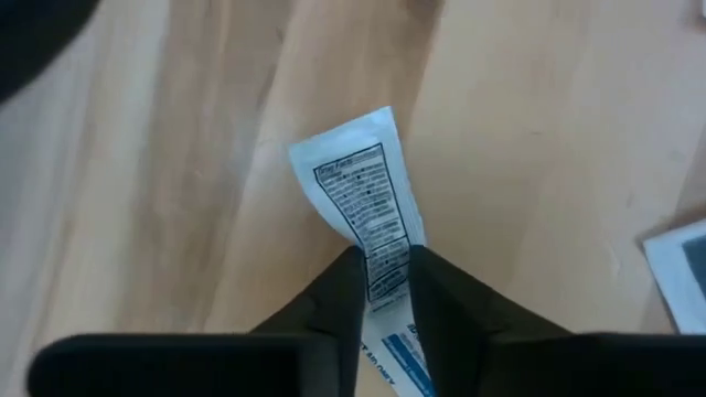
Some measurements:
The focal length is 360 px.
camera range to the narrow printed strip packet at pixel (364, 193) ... 11 centimetres
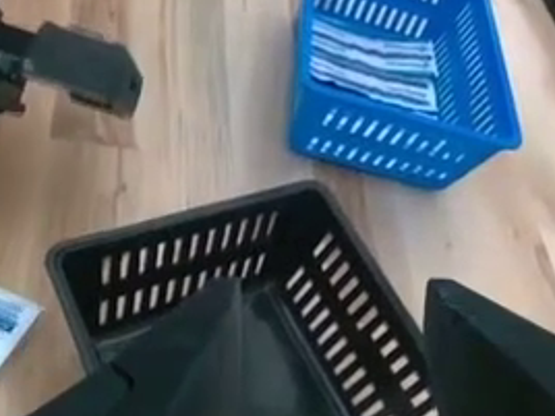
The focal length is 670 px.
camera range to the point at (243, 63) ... 38 centimetres
